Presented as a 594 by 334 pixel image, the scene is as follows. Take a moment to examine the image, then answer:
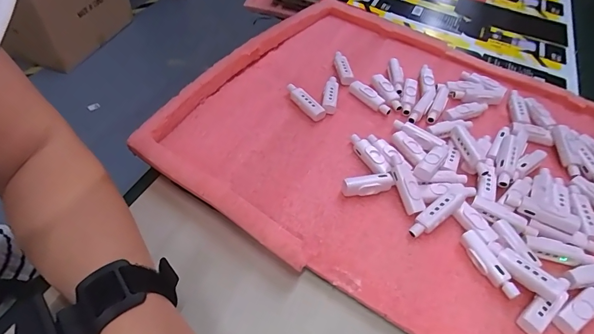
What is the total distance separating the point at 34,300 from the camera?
0.764 feet

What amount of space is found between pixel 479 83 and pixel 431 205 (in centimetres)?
21.3

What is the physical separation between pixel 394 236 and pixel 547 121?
0.861 ft

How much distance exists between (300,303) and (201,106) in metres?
0.23

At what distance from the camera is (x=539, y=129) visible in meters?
0.40

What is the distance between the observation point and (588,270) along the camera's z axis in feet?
0.94

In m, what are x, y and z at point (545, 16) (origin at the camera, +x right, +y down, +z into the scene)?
(0.467, -0.283, 0.677)

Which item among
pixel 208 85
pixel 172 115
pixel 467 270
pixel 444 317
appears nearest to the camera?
pixel 444 317

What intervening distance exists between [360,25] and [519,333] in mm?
419

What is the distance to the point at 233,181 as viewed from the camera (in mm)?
319

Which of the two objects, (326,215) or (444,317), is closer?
(444,317)

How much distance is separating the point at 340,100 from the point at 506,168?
0.593 feet

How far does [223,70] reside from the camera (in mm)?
410

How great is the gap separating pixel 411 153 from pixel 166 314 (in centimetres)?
25.8

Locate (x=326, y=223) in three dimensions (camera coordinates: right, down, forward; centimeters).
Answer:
(2.6, 4.8, 30.8)

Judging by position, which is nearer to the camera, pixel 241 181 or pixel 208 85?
pixel 241 181

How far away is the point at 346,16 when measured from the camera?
1.712 ft

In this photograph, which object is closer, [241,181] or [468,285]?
[468,285]

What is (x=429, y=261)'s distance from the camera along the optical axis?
0.964 ft

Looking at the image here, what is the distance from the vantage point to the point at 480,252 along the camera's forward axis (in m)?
0.29

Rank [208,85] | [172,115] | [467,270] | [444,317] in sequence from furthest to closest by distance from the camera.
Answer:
1. [208,85]
2. [172,115]
3. [467,270]
4. [444,317]

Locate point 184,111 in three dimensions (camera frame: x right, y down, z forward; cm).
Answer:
(-11.6, -5.7, 37.1)

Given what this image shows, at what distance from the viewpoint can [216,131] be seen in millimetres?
369
